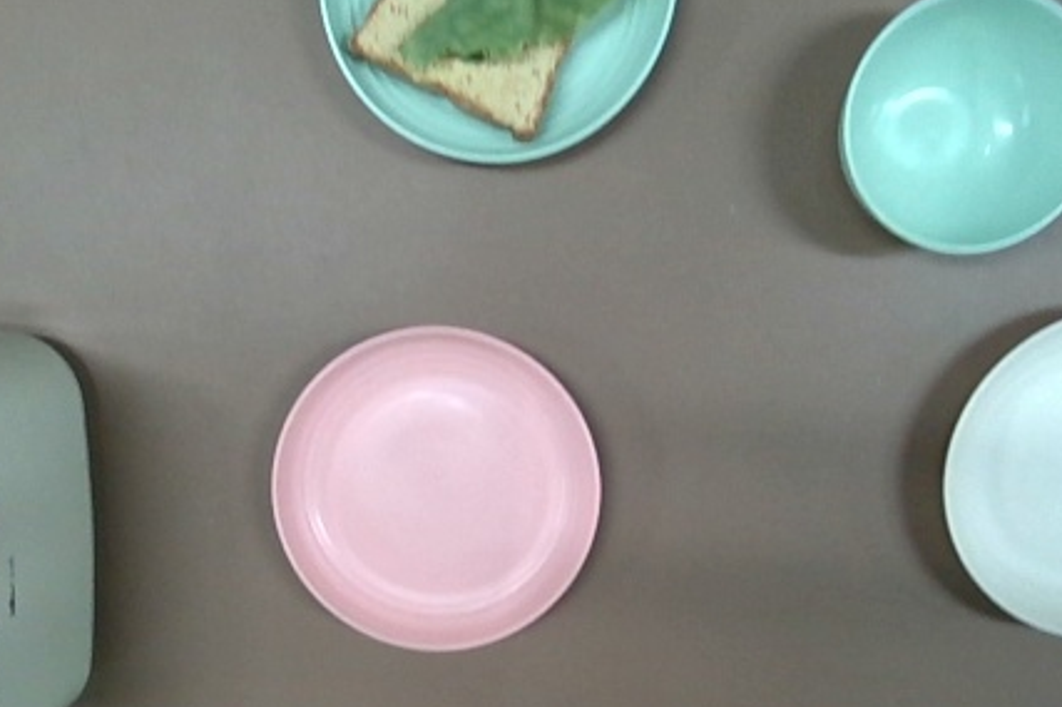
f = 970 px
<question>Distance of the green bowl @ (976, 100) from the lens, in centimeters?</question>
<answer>53.6 centimeters</answer>
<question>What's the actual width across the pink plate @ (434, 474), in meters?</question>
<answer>0.199 meters</answer>
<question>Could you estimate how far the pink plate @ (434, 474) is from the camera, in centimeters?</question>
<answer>60.2 centimeters</answer>
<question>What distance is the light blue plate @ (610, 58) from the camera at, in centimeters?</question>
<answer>54.5 centimeters</answer>
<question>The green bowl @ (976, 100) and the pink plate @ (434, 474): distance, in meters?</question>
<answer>0.376 meters</answer>
